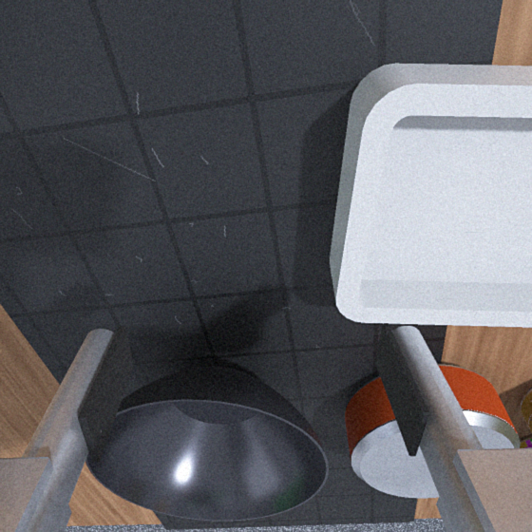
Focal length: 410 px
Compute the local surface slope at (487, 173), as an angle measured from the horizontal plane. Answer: 0°
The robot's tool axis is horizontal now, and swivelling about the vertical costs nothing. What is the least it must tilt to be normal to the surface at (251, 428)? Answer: 48°
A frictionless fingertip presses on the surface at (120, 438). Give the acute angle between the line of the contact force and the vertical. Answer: 54°
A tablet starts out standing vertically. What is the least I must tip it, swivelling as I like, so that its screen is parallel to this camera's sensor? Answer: 53°
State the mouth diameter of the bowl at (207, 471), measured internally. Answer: 11.5 centimeters
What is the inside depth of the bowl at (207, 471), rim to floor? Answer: 4.1 centimeters
